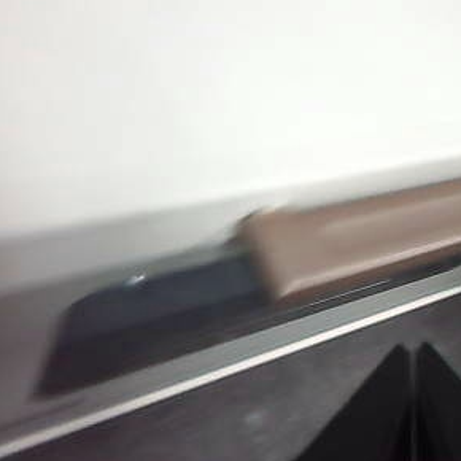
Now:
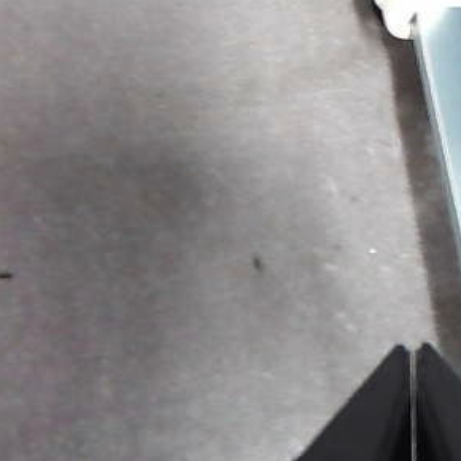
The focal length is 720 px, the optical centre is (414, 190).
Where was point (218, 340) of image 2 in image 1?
out of view
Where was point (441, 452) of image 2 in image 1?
on the gripper
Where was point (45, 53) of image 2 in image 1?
out of view
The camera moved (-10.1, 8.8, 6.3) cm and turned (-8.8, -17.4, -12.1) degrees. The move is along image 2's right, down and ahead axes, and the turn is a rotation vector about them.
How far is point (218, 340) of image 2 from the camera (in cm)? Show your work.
Same point in image 1: out of view, so can't triangulate
Depth by eye ~ 23.0 cm
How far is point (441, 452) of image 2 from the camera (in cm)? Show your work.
Same point in image 1: it moves with the camera, so can't triangulate
Depth by eye ~ 8.9 cm
